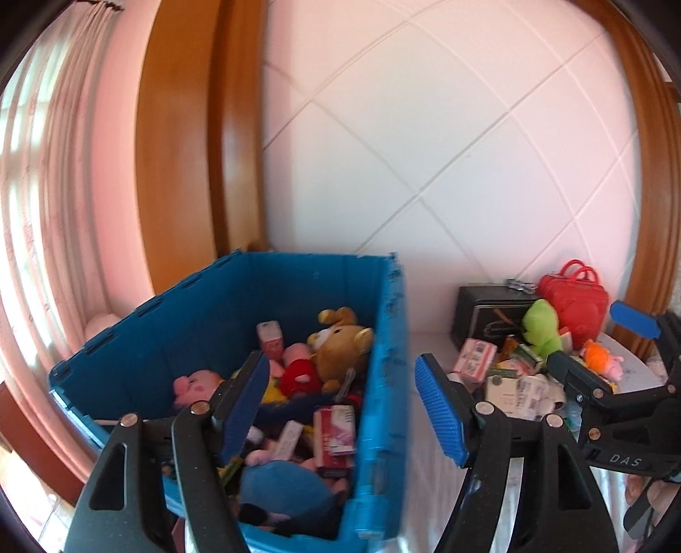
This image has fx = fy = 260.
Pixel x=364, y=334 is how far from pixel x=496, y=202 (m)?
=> 0.570 m
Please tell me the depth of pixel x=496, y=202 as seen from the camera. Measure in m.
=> It's about 0.635 m away.
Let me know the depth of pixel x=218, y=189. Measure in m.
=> It's about 0.606 m away.
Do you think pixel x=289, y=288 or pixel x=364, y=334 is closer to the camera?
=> Pixel x=364, y=334 is the nearer one.
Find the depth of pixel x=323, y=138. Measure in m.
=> 0.630 m from the camera.
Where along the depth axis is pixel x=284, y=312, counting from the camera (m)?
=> About 0.670 m from the camera.
